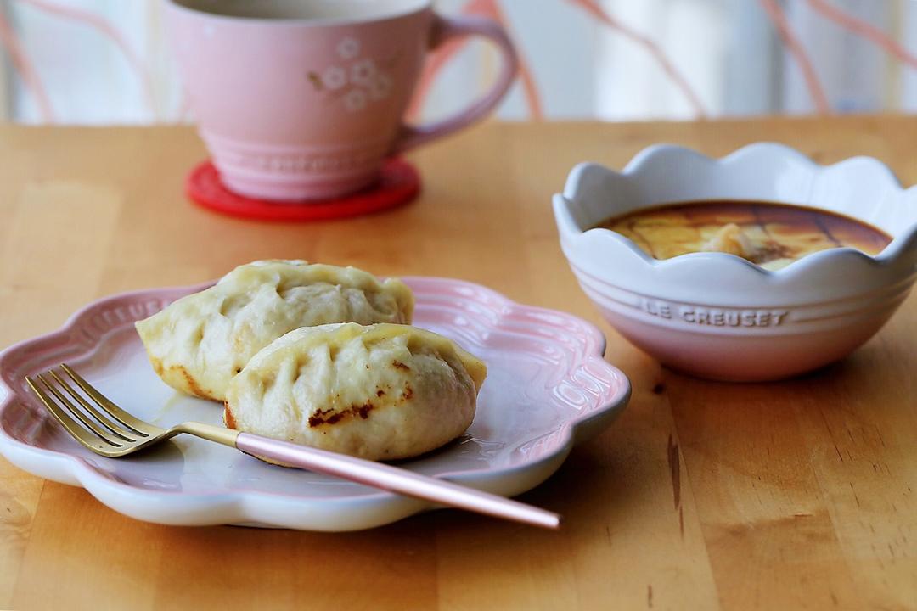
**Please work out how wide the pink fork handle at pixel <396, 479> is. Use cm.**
0.6 cm

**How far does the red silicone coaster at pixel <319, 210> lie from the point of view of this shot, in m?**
0.778 m

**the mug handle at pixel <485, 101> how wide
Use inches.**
1.6 in

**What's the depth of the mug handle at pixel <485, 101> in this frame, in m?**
0.820 m

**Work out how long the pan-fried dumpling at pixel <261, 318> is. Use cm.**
8.4 cm

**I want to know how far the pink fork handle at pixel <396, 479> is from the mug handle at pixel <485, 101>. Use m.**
0.369 m

